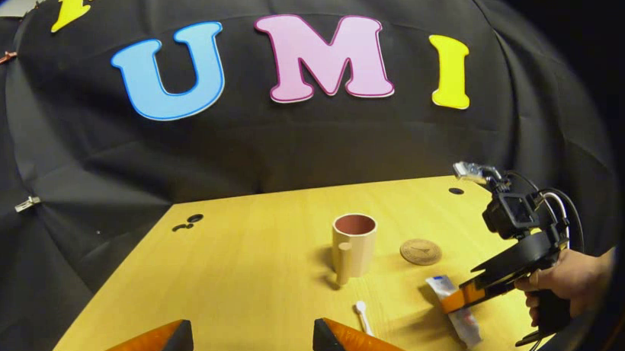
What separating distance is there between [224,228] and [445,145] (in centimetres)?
78.7

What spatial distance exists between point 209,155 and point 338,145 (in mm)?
381

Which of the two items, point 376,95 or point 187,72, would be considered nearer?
point 187,72

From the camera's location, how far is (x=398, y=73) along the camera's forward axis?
0.65 meters

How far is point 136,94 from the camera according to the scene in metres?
0.53

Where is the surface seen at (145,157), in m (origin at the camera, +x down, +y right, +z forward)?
(-0.082, -0.495, 0.618)

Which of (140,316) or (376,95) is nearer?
(140,316)

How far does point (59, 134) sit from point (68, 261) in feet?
1.66

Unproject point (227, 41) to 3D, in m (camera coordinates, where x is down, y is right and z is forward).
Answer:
(-0.420, -0.191, 0.536)

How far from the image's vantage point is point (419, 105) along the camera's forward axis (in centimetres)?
70.4

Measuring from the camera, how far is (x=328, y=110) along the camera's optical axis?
67.5 centimetres

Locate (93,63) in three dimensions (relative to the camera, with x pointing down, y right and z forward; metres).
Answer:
(-0.441, -0.598, 0.437)

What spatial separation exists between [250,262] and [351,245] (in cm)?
22.2

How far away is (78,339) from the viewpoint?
176mm

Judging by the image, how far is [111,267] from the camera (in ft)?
1.85

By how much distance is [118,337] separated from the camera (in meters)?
0.21

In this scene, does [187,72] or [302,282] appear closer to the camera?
[302,282]

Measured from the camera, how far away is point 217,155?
0.68 metres

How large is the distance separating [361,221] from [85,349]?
0.58 m

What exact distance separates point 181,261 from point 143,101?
0.51 meters

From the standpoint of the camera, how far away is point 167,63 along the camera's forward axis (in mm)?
518
